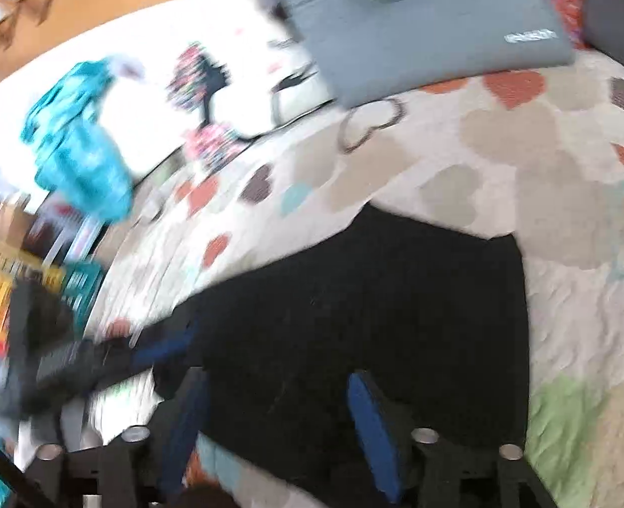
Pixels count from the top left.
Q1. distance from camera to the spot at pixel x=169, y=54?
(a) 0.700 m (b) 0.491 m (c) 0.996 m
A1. b

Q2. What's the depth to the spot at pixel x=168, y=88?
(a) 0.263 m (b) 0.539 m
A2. b

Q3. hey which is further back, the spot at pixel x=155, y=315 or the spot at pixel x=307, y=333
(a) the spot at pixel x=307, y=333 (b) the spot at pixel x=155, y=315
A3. b

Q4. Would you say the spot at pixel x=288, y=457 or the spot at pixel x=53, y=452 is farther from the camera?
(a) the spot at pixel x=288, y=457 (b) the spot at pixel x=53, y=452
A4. a

